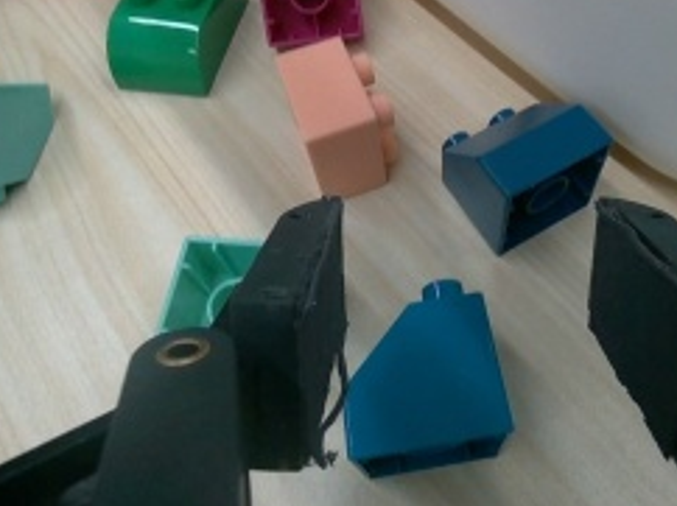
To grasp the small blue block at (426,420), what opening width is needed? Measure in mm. ~29 millimeters
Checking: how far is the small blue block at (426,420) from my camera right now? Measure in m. ~0.114 meters
